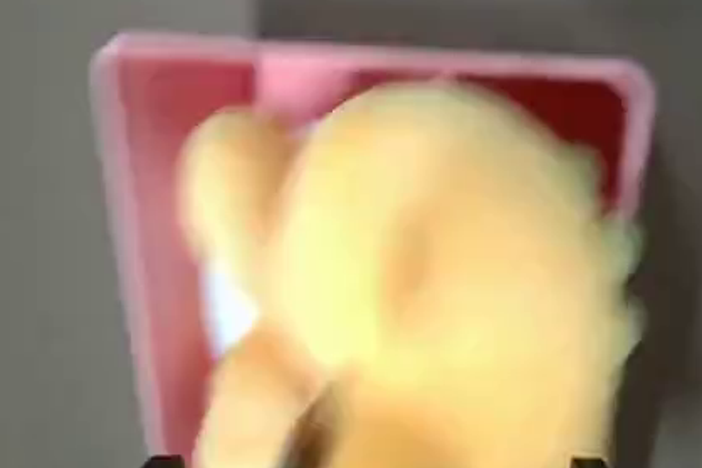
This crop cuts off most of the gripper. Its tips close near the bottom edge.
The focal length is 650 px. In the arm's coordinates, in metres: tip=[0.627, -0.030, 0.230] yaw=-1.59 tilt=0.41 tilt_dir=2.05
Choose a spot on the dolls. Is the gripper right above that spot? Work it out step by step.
Dolls: pixel (430, 280)
Where the gripper would land: (453, 367)
Gap right in the picture: about -0.011 m
Gap up in the picture: about 0.023 m
Picture right, in the arm's axes = (cos(yaw), sin(yaw)) = (cos(-1.59), sin(-1.59)) = (-0.019, -1.000)
Picture up, in the arm's axes = (-sin(yaw), cos(yaw)) = (1.000, -0.019)
Move = gap right * picture right + gap up * picture up = -0.011 * (-0.019, -1.000) + 0.023 * (1.000, -0.019) = (0.023, 0.011) m
Goal = tip + move = (0.627, -0.030) + (0.023, 0.011) = (0.650, -0.019) m
Length of the move = sqrt(0.023^2 + 0.011^2) = 0.025 m
Lined up (within 0.02 m)? 0.025 >= 0.02, so no
